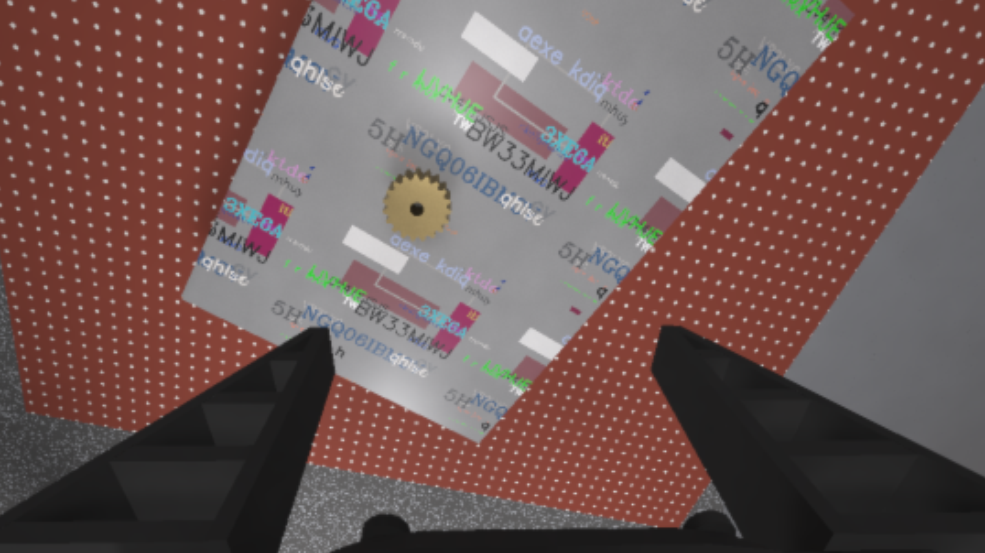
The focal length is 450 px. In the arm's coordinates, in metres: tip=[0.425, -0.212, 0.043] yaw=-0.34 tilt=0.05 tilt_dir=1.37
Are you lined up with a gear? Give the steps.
Gear: pixel (414, 215)
Going straight down, the gripper lands at: (476, 220)
Error right in the picture ≈ -0.025 m
Error up in the picture ≈ 0.006 m
Picture right, in the arm's axes = (cos(yaw), sin(yaw)) = (cos(-0.34), sin(-0.34)) = (0.943, -0.333)
Picture up, in the arm's axes = (-sin(yaw), cos(yaw)) = (0.333, 0.943)
Move = error right · picture right + error up · picture up = -0.025 · (0.943, -0.333) + 0.006 · (0.333, 0.943) = (-0.022, 0.014) m
Goal = tip + move = (0.425, -0.212) + (-0.022, 0.014) = (0.403, -0.198) m
Distance to move = √((-0.022)² + 0.014²) = 0.026 m
Lined up (within 0.02 m)? 0.026 ≥ 0.02, so no
